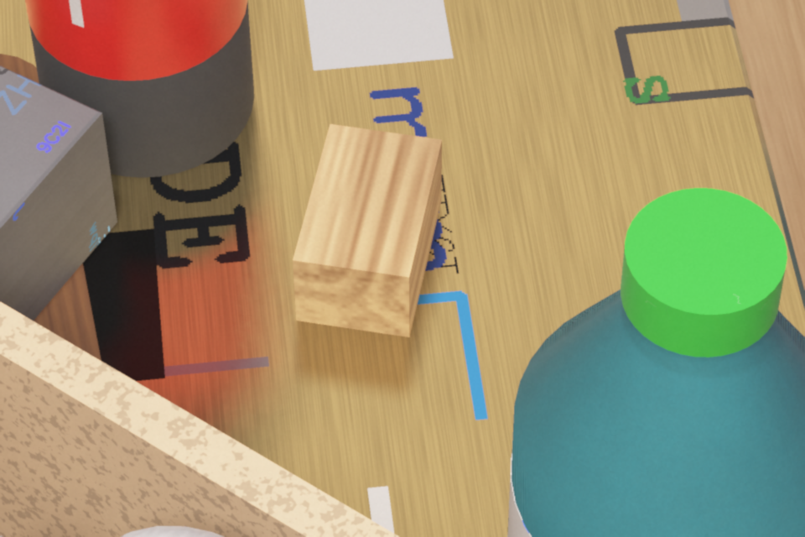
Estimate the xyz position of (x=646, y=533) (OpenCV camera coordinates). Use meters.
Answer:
(0.047, 0.051, 0.520)

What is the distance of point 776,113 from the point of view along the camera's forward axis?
1.85 m

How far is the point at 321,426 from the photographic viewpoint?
0.70 m

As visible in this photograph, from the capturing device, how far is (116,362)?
0.71m

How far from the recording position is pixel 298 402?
0.70 metres

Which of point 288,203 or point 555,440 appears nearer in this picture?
point 555,440

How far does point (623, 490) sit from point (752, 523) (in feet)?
0.09

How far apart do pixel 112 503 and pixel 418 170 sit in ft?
0.56

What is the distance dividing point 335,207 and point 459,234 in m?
0.04

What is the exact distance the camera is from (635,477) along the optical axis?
0.52m

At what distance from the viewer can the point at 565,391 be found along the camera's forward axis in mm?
528

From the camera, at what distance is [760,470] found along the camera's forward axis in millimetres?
517

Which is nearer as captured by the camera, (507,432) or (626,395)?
(626,395)

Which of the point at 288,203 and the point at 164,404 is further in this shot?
the point at 288,203

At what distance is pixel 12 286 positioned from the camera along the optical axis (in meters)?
0.70

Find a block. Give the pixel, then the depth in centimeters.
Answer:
[368,230], 70.4 centimeters

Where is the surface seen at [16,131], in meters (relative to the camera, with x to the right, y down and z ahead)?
(-0.100, -0.035, 0.698)

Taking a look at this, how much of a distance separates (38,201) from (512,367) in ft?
0.43
